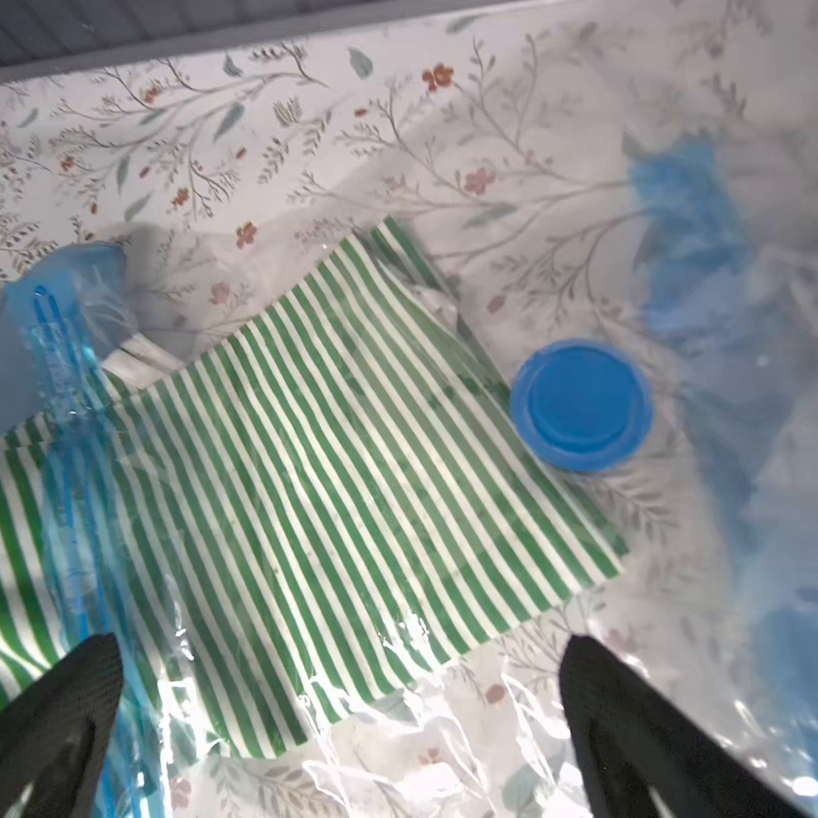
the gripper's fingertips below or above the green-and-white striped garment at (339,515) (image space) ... Below
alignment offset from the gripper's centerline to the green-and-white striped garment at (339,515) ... Left: 0.5cm, down: 6.0cm
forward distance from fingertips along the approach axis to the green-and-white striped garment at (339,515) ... 11.8cm
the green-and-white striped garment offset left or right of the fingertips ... Left: 0.5cm
